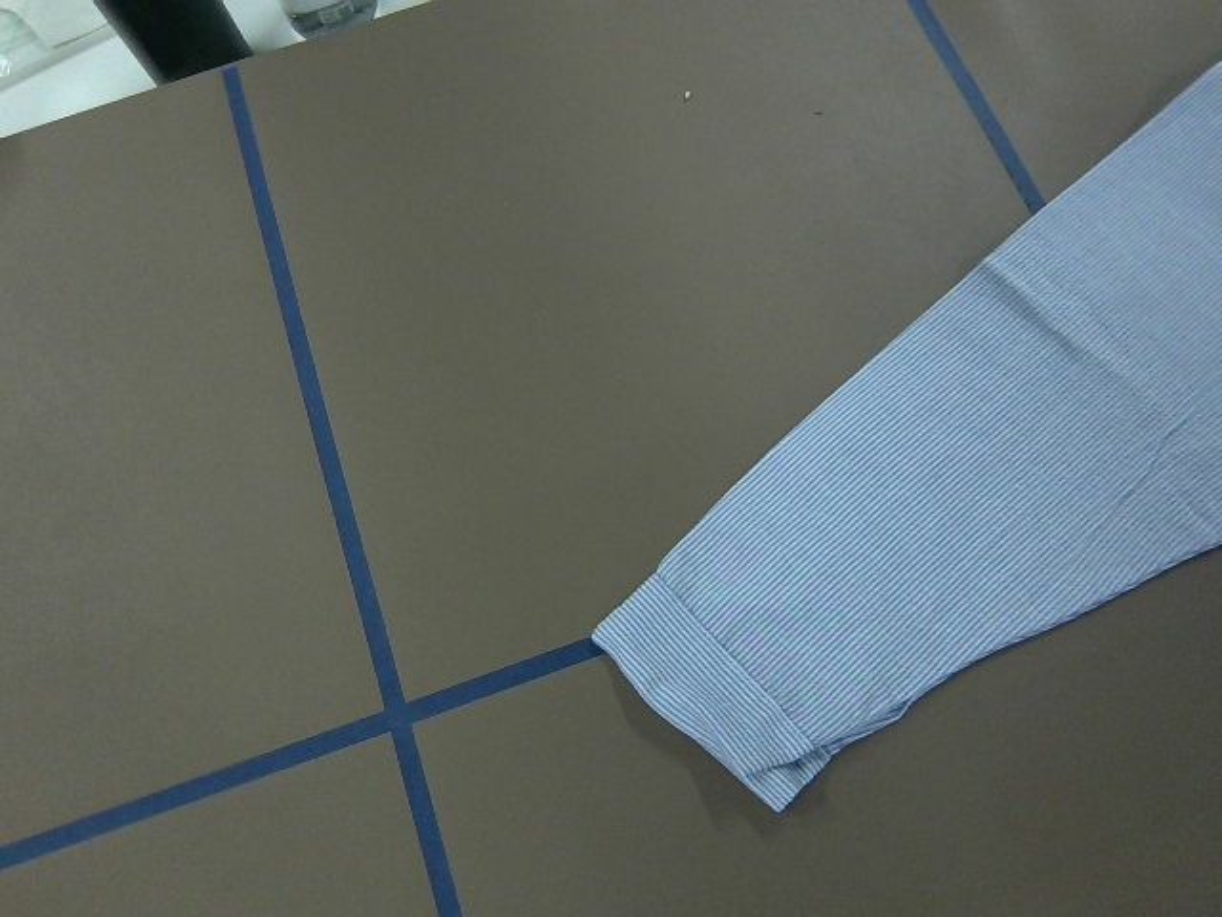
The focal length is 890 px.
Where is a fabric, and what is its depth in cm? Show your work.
Pixel: (1016, 463)
Edges: (896, 340), (1117, 593)
Span in the image = √((1117 - 896)² + (593 - 340)²) = 336 px
Actual span ≈ 16.1 cm
Distance = focal length × actual span / span in the image = 890 × 16.1 / 336 = 42.6 cm
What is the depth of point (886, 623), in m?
0.417
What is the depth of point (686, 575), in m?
0.431
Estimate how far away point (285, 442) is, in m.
0.459
